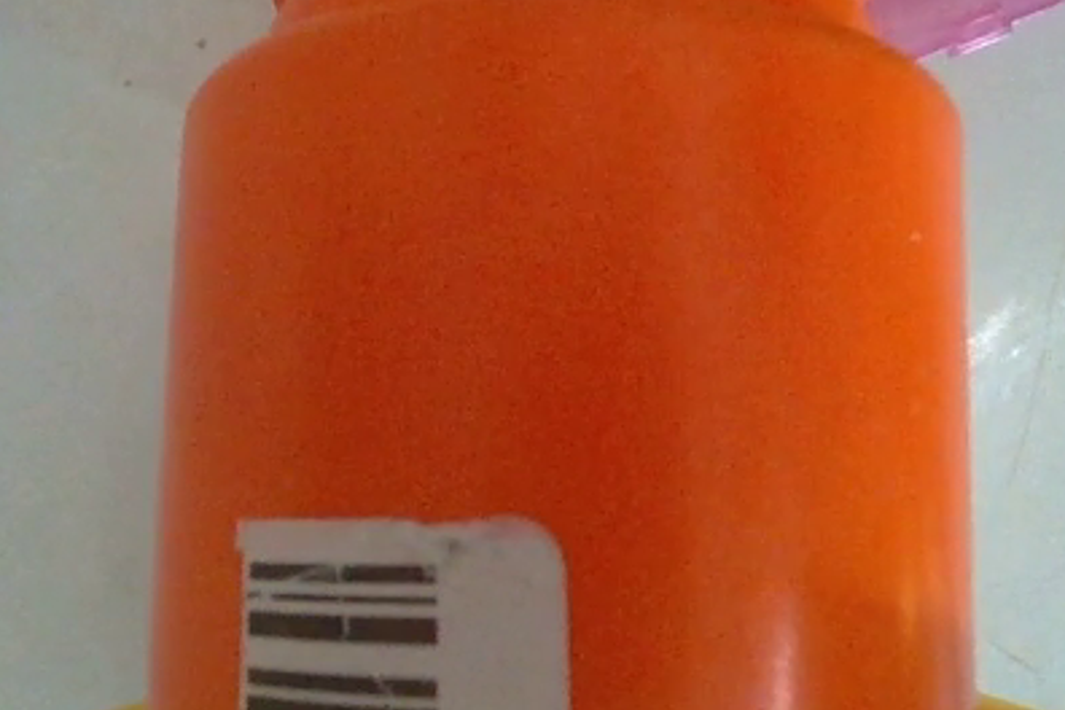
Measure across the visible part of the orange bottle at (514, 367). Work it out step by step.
Physical size ~ 5.1 cm
Edge pixels: (170, 367), (966, 367)
Apparent size = 966 - 170 = 796 px
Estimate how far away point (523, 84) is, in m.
0.058
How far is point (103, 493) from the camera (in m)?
0.125
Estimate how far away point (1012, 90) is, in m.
0.145
